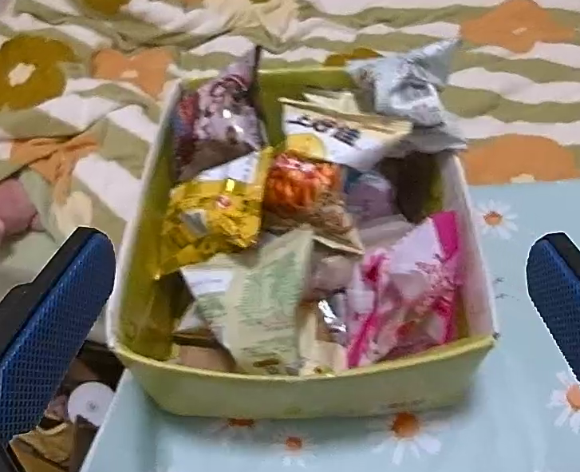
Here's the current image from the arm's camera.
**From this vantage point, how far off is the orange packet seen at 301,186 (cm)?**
The range from the camera to the orange packet seen at 301,186 is 34.5 centimetres.

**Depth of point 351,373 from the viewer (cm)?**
In camera coordinates, point 351,373 has a depth of 28.4 centimetres.

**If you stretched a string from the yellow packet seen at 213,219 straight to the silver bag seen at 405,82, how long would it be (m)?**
The estimated distance from the silver bag seen at 405,82 to the yellow packet seen at 213,219 is 0.190 metres.

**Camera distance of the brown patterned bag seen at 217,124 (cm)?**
From where the picture was taken, the brown patterned bag seen at 217,124 is about 38.1 centimetres away.

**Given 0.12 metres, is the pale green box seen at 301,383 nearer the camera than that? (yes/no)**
No.

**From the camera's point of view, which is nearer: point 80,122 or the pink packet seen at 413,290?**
Between point 80,122 and the pink packet seen at 413,290, the one more in the foreground is the pink packet seen at 413,290.

